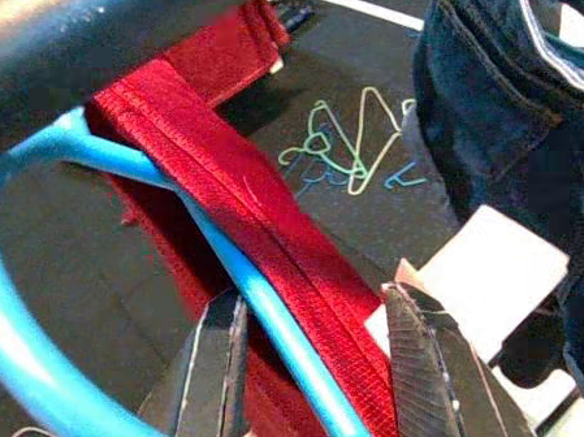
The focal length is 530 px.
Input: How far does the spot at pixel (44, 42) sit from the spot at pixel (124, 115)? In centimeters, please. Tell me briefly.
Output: roughly 3.4 cm
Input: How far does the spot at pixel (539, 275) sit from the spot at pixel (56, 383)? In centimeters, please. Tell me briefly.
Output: roughly 9.8 cm
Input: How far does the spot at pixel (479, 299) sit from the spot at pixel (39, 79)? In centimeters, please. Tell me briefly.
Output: roughly 9.2 cm
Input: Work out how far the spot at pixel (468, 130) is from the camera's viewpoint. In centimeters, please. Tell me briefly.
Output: About 35.6 cm from the camera.
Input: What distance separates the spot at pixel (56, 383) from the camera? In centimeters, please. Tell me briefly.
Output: It's 6.0 cm away.
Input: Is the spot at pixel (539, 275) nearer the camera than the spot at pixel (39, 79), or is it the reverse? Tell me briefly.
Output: The closer one is the spot at pixel (39, 79).
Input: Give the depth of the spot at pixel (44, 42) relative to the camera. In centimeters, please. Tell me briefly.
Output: Looks like 6.8 cm.
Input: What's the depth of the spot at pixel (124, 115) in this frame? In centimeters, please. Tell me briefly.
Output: It's roughly 10.3 cm from the lens.
